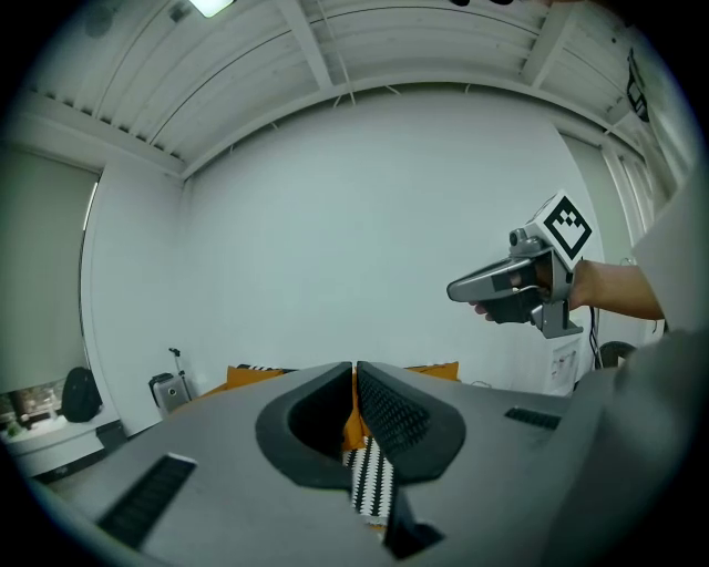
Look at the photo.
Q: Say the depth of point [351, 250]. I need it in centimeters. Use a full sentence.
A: The estimated depth of point [351, 250] from the camera is 110.5 cm.
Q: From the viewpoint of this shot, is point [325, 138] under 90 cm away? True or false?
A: False.
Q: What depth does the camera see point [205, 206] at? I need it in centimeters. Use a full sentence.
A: From where the picture was taken, point [205, 206] is about 146.5 cm away.
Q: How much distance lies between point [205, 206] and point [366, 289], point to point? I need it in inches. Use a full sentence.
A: A string stretched from point [205, 206] to point [366, 289] would measure 80.6 in.
